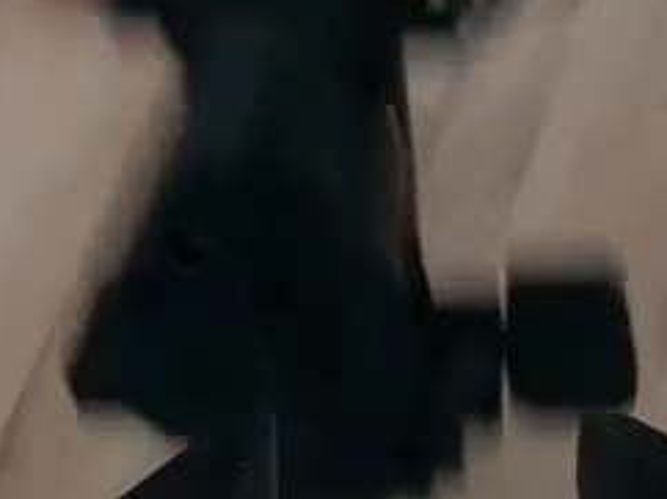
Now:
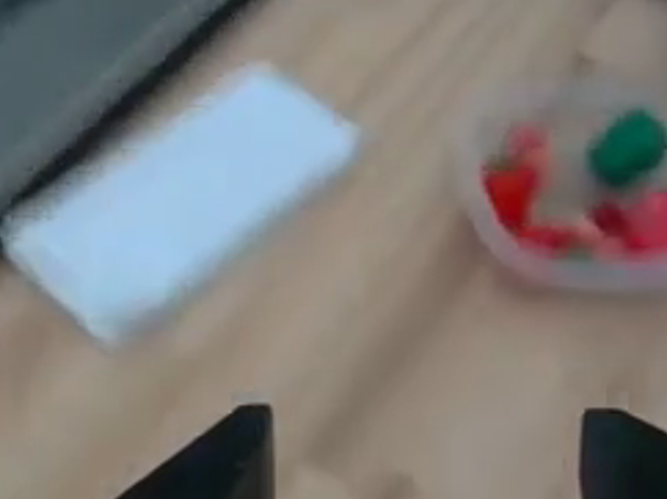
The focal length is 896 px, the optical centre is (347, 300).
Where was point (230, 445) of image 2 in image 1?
on the gripper
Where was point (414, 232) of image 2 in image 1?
out of view
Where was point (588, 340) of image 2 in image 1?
[139, 38]
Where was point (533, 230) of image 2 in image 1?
out of view
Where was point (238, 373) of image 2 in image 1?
out of view
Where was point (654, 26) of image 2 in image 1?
out of view
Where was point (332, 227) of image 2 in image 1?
out of view
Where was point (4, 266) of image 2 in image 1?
out of view
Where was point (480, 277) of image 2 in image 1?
out of view
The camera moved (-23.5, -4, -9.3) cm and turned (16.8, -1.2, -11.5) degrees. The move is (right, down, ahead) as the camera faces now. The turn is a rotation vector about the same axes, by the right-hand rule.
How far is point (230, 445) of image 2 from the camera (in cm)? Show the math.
In image 1: it moves with the camera, so can't triangulate
Depth by eye: about 9.4 cm
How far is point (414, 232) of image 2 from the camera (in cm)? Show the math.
In image 1: out of view, so can't triangulate
Depth by eye: about 61.2 cm
